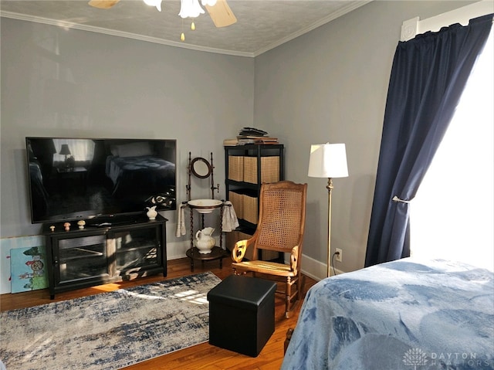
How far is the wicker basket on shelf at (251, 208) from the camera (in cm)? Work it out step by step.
Edge pixels: (250, 196), (250, 222)
Physical span ≈ 30.4 cm
Span in pixels = 222 - 196 = 26 px
Focal length ≈ 340 px
Distance = focal length × physical span / span in pixels = 340 × 30.4 / 26 = 397.5 cm
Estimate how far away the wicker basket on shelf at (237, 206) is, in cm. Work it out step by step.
Edge pixels: (237, 193), (238, 218)
Physical span ≈ 30.2 cm
Span in pixels = √((238 - 237)² + (218 - 193)²) = 25 px
Distance = focal length × physical span / span in pixels = 340 × 30.2 / 25 = 410.7 cm
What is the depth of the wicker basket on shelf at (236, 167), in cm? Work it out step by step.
Edge pixels: (236, 155), (235, 181)
Physical span ≈ 30.9 cm
Span in pixels = √((236 - 235)² + (181 - 155)²) = 26 px
Distance = focal length × physical span / span in pixels = 340 × 30.9 / 26 = 404.1 cm
